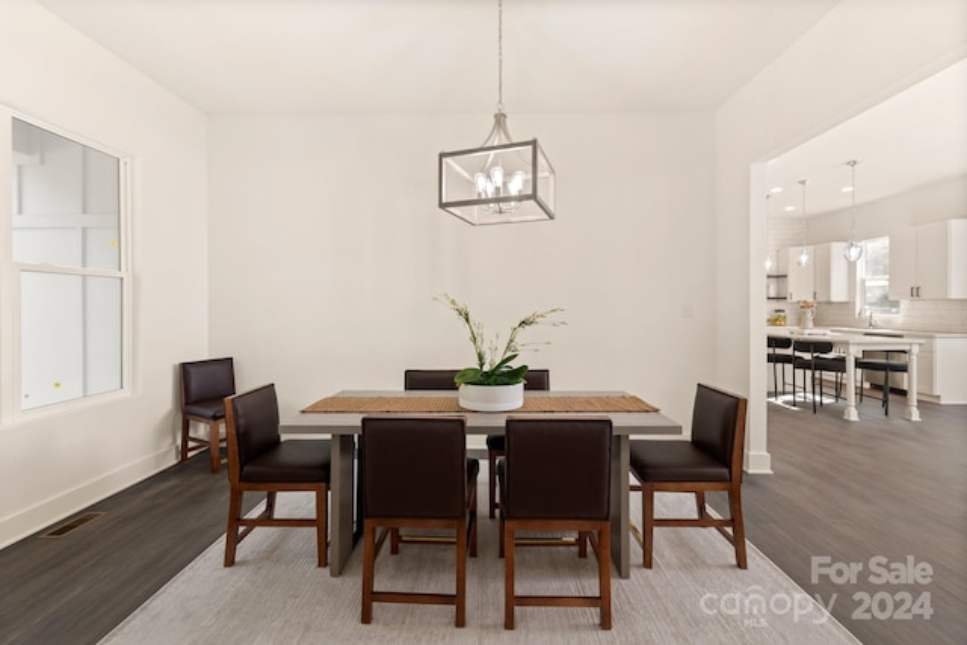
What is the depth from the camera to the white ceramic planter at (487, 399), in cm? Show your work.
Edge pixels: (457, 399), (524, 397)
True size across the line of sight: about 32.5 cm
Apparent size = sqrt((524 - 457)^2 + (399 - 397)^2) = 67 px
Focal length: about 470 px
Depth = focal length * true size / apparent size = 470 * 32.5 / 67 = 228.0 cm
